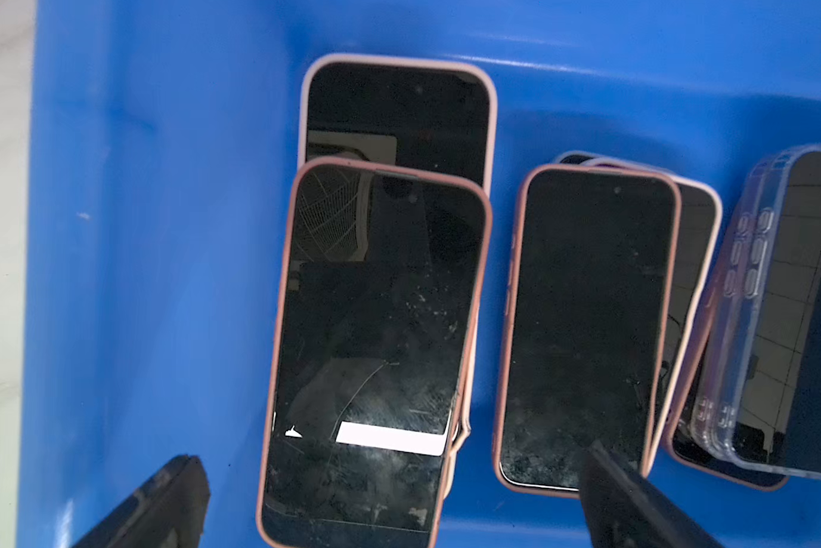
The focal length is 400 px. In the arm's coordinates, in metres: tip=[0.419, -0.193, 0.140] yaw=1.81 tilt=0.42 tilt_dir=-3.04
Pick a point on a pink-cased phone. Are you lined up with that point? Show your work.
Pink-cased phone: pixel (371, 365)
Spot straight below the gripper: (366, 374)
Offset right in the image ≈ 0.002 m
Offset up in the image ≈ 0.003 m
Image right, in the arm's axes = (cos(yaw), sin(yaw)) = (cos(1.81), sin(1.81)) = (-0.237, 0.972)
Image up, in the arm's axes = (-sin(yaw), cos(yaw)) = (-0.972, -0.237)
Move = offset right · image right + offset up · image up = 0.002 · (-0.237, 0.972) + 0.003 · (-0.972, -0.237) = (-0.003, 0.001) m
Goal = tip + move = (0.419, -0.193) + (-0.003, 0.001) = (0.416, -0.192) m
Distance to move = √((-0.003)² + 0.001²) = 0.003 m
Lined up (within 0.02 m)? 0.003 < 0.02, so yes
